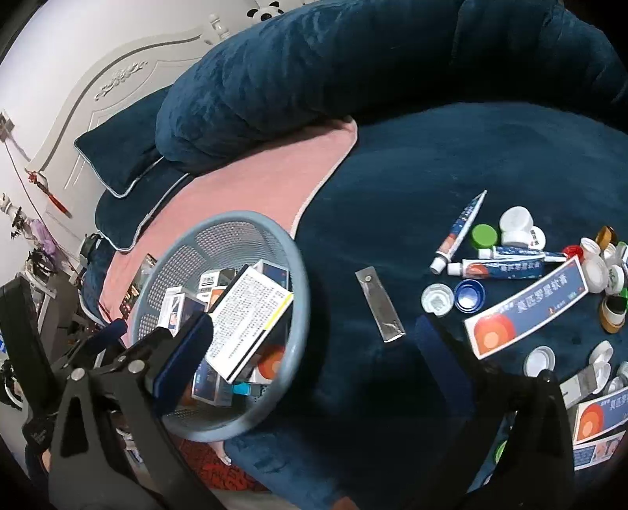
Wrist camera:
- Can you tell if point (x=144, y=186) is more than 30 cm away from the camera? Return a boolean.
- true
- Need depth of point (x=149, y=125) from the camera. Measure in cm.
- 59.1 cm
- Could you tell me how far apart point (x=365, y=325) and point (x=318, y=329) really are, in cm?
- 5.0 cm
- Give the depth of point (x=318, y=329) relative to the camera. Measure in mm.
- 243 mm
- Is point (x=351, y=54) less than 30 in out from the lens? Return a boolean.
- true
